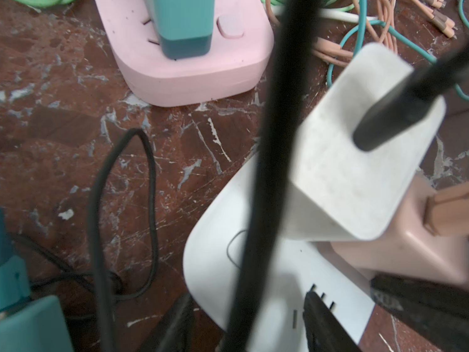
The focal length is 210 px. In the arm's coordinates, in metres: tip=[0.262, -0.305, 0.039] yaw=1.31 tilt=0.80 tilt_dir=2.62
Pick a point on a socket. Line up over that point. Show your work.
Socket: at (210, 257)
Where the gripper would land: (234, 294)
Error right in the image: about -0.018 m
Error up in the image: about 0.019 m
Image right, in the arm's axes = (cos(yaw), sin(yaw)) = (cos(1.31), sin(1.31)) = (0.258, 0.966)
Image up, in the arm's axes = (-sin(yaw), cos(yaw)) = (-0.966, 0.258)
Move = error right * image right + error up * image up = -0.018 * (0.258, 0.966) + 0.019 * (-0.966, 0.258) = (-0.023, -0.012) m
Target = tip + move = (0.262, -0.305) + (-0.023, -0.012) = (0.239, -0.317) m
Length of the move = sqrt((-0.023)^2 + (-0.012)^2) = 0.026 m
Lined up already (within 0.02 m)? 0.026 >= 0.02, so no
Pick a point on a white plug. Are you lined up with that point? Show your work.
White plug: at (356, 166)
Where the gripper would land: (234, 294)
Error right in the image: about 0.014 m
Error up in the image: about 0.040 m
Image right, in the arm's axes = (cos(yaw), sin(yaw)) = (cos(1.31), sin(1.31)) = (0.258, 0.966)
Image up, in the arm's axes = (-sin(yaw), cos(yaw)) = (-0.966, 0.258)
Move = error right * image right + error up * image up = 0.014 * (0.258, 0.966) + 0.040 * (-0.966, 0.258) = (-0.035, 0.024) m
Target = tip + move = (0.262, -0.305) + (-0.035, 0.024) = (0.227, -0.281) m
Length of the move = sqrt((-0.035)^2 + 0.024^2) = 0.042 m
Lined up (within 0.02 m)? 0.042 >= 0.02, so no
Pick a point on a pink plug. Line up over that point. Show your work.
Pink plug: at (405, 254)
Where the gripper would land: (234, 294)
Error right in the image: about 0.040 m
Error up in the image: about 0.020 m
Image right, in the arm's axes = (cos(yaw), sin(yaw)) = (cos(1.31), sin(1.31)) = (0.258, 0.966)
Image up, in the arm's axes = (-sin(yaw), cos(yaw)) = (-0.966, 0.258)
Move = error right * image right + error up * image up = 0.040 * (0.258, 0.966) + 0.020 * (-0.966, 0.258) = (-0.009, 0.044) m
Target = tip + move = (0.262, -0.305) + (-0.009, 0.044) = (0.253, -0.261) m
Length of the move = sqrt((-0.009)^2 + 0.044^2) = 0.045 m
Lined up already (within 0.02 m)? 0.045 >= 0.02, so no
